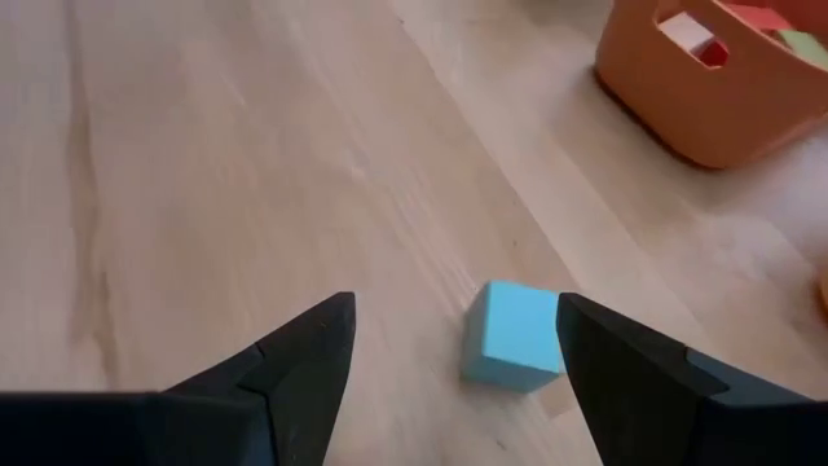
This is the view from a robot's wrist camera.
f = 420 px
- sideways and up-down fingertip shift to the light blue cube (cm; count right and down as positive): [+2.4, +2.9]
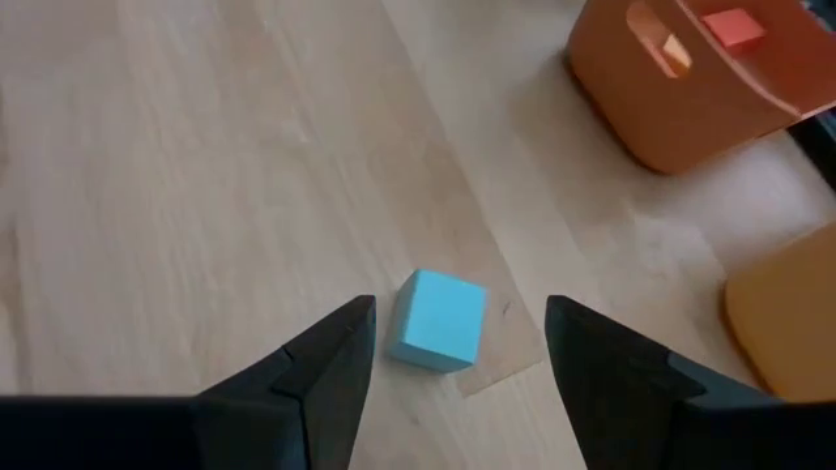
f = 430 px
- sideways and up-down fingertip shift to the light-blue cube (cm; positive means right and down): [-0.4, +2.8]
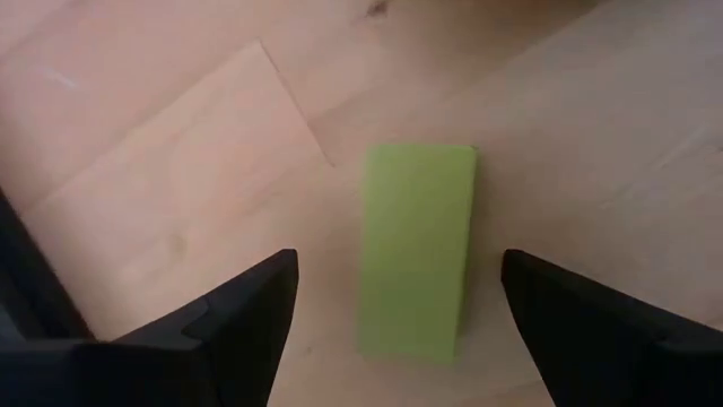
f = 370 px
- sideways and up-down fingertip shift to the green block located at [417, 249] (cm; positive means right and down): [+0.5, -0.9]
